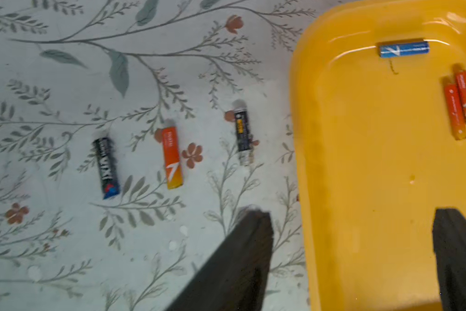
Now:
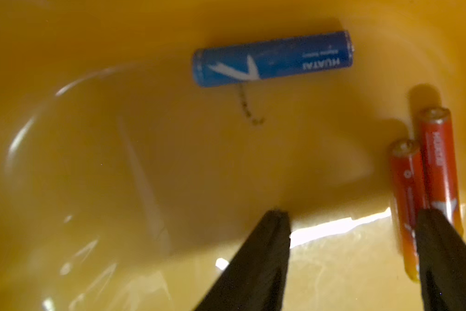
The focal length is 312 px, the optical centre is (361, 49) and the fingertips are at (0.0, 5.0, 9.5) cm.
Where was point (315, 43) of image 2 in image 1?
[417, 42]
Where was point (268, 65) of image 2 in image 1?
[402, 49]
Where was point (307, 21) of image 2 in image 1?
[413, 37]
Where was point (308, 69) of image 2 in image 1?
[415, 51]
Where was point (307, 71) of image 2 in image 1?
[415, 52]
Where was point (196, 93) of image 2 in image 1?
[376, 60]
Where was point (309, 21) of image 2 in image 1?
[413, 37]
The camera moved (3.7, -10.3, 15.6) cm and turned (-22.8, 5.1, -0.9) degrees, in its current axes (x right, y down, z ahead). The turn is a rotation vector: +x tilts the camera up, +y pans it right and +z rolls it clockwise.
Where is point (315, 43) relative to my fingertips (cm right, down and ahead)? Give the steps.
Same point in image 1: (417, 42)
Lens distortion: small
Corrected for the turn = (417, 42) rotated by (22.8, -5.1, 0.9) degrees = (393, -89)
Disparity in y = -89 - 43 = -132 px
Pixels from centre = -89 - 49 = -138 px
Depth = (focal length * move down - pixels from centre * move ahead) / disparity = (312 * (-10.3) - (-138) * 15.6) / (-132) = (-3213.6 - (-2152.8)) / (-132) = -1060.8 / (-132) = 8.0 cm
Right of the camera = (x - centre x) * depth / focal length = (315 - 361) * 8.0 / 312 = -1.2 cm
Down from the camera = (y - centre y) * depth / focal length = (43 - 49) * 8.0 / 312 = -0.2 cm
Offset = (right, down, depth) - fingertips = (-1.2, -0.2, 8.0) - (0.0, 5.0, 9.5) = (-1.2, -5.2, -1.5) cm
If I closed now, would that point be between the fingertips? no
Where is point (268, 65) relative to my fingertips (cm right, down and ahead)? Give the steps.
Same point in image 1: (402, 49)
Lens distortion: small
Corrected for the turn = (402, 49) rotated by (22.8, -5.1, 0.9) degrees = (377, -81)
Disparity in y = -81 - 65 = -146 px
Pixels from centre = -81 - 49 = -130 px
Depth = (focal length * move down - pixels from centre * move ahead) / disparity = (312 * (-10.3) - (-130) * 15.6) / (-146) = (-3213.6 - (-2028)) / (-146) = -1185.6 / (-146) = 8.1 cm
Right of the camera = (x - centre x) * depth / focal length = (268 - 361) * 8.1 / 312 = -2.4 cm
Down from the camera = (y - centre y) * depth / focal length = (65 - 49) * 8.1 / 312 = 0.4 cm
Offset = (right, down, depth) - fingertips = (-2.4, 0.4, 8.1) - (0.0, 5.0, 9.5) = (-2.4, -4.6, -1.4) cm
If I closed now, would that point be between the fingertips? no
